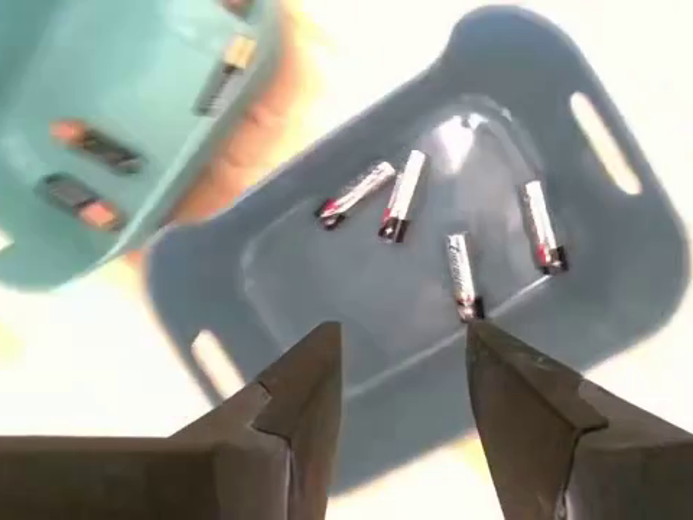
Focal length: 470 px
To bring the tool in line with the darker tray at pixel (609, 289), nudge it right.
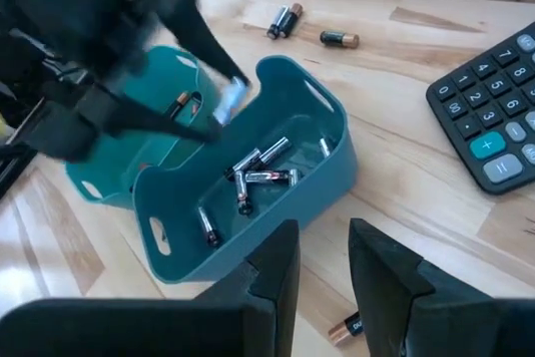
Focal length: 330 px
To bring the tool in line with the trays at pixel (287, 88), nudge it left.
